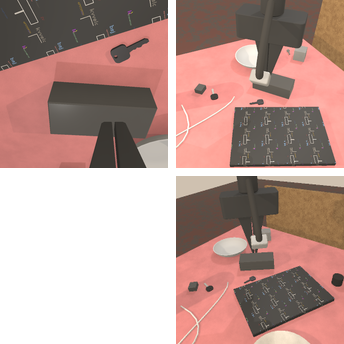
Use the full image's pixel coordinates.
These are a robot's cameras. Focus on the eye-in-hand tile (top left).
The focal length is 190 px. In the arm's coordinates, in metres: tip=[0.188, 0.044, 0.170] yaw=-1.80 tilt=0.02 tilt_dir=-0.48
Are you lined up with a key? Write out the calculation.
Key: at (125, 51)
Where the gripper would land: (105, 49)
Error right in the picture ≈ 0.021 m
Error up in the picture ≈ 0.000 m
Picture right, in the arm's axes = (cos(yaw), sin(yaw)) = (cos(-1.80), sin(-1.80)) = (-0.227, -0.974)
Picture up, in the arm's axes = (-sin(yaw), cos(yaw)) = (0.974, -0.227)
Move = error right · picture right + error up · picture up = 0.021 · (-0.227, -0.974) + 0.000 · (0.974, -0.227) = (-0.005, -0.020) m
New position = tip + move = (0.188, 0.044) + (-0.005, -0.020) = (0.183, 0.024) m
Distance to move = √((-0.005)² + (-0.020)²) = 0.021 m
Lined up (within 0.02 m)? 0.021 ≥ 0.02, so no
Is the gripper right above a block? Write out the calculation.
Block: at (99, 107)
Where the gripper would land: (105, 49)
Error right in the picture ≈ -0.007 m
Error up in the picture ≈ -0.049 m
Picture right, in the arm's axes = (cos(yaw), sin(yaw)) = (cos(-1.80), sin(-1.80)) = (-0.227, -0.974)
Picture up, in the arm's axes = (-sin(yaw), cos(yaw)) = (0.974, -0.227)
Move = error right · picture right + error up · picture up = -0.007 · (-0.227, -0.974) + (-0.049) · (0.974, -0.227) = (-0.046, 0.018) m
New position = tip + move = (0.188, 0.044) + (-0.046, 0.018) = (0.142, 0.062) m
Distance to move = √((-0.046)² + 0.018²) = 0.049 m
Lined up (within 0.02 m)? 0.049 ≥ 0.02, so no
